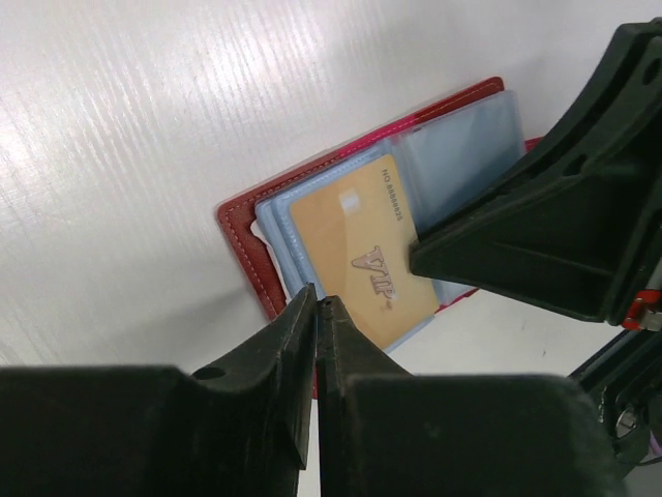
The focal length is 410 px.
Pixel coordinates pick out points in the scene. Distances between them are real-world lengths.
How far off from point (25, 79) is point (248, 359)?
0.117 metres

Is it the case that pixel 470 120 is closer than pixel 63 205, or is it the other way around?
pixel 63 205

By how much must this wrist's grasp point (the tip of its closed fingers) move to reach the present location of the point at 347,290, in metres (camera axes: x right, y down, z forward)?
(0.012, -0.002, 0.031)

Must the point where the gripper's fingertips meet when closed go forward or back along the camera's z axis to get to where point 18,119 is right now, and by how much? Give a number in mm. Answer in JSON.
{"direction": "back", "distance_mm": 23}

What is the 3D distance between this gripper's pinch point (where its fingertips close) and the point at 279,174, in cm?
5.8

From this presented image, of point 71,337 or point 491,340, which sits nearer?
point 71,337

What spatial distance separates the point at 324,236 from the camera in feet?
0.558

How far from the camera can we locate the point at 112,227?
0.475 feet

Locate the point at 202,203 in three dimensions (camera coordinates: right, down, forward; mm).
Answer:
(-51, -19, 157)

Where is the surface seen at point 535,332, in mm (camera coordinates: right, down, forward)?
(137, 54, 274)

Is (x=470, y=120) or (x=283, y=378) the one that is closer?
(x=283, y=378)

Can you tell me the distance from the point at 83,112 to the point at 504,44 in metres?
0.200

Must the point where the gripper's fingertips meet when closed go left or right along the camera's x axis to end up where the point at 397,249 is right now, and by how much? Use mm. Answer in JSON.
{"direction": "right", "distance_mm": 36}

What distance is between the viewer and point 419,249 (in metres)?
0.183

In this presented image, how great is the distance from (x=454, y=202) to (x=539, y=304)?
6.2cm

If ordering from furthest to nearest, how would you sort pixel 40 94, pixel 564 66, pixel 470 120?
pixel 564 66 > pixel 470 120 > pixel 40 94

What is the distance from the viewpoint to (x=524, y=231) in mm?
162

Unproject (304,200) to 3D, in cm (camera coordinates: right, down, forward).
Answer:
(-1.2, -2.1, 16.3)

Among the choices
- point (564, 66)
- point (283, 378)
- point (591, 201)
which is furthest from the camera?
point (564, 66)

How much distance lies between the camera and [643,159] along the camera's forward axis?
0.437 ft

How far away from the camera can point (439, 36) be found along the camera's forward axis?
0.630 ft

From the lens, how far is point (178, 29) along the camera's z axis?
0.465 feet

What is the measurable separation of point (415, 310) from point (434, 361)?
2.04 inches

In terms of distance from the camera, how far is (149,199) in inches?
5.85

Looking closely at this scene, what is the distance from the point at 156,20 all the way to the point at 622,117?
15.9cm

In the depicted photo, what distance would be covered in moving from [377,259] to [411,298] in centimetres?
3.0

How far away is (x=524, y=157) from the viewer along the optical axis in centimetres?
17.5
